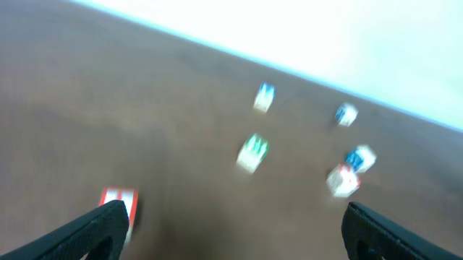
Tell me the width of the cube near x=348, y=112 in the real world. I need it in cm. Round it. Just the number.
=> 5
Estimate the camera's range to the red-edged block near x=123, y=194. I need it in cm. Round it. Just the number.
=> 21
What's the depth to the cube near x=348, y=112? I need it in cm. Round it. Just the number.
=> 52
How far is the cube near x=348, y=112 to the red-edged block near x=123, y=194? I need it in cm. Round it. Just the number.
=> 48
